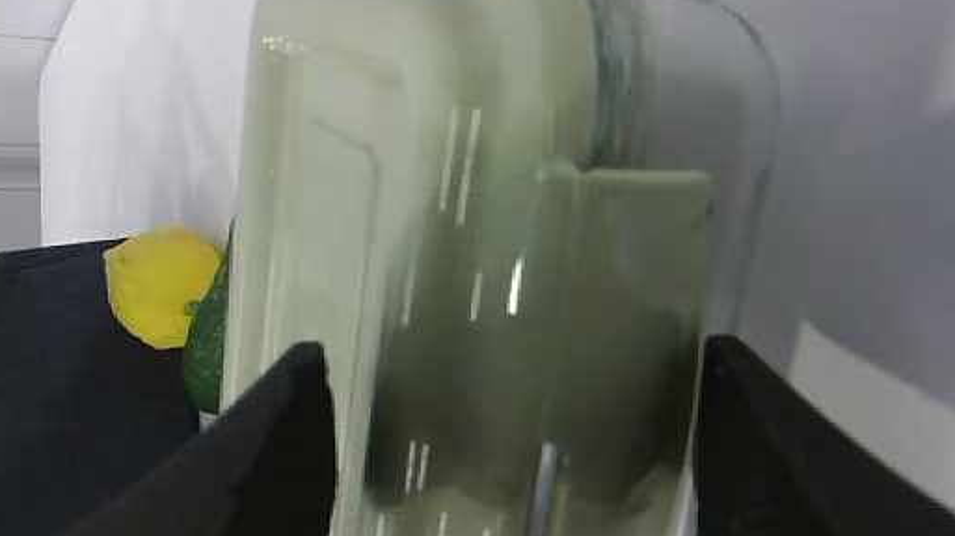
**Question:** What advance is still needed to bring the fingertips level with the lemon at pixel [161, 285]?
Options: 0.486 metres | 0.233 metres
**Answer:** 0.233 metres

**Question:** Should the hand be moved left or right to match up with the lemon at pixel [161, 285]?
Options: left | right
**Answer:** left

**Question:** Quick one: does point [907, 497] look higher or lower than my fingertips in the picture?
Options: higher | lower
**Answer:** lower

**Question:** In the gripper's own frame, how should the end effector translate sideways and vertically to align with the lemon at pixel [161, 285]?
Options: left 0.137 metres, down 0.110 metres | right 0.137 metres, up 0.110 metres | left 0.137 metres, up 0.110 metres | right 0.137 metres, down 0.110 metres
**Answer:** left 0.137 metres, down 0.110 metres

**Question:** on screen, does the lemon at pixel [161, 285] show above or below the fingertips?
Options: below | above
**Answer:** above

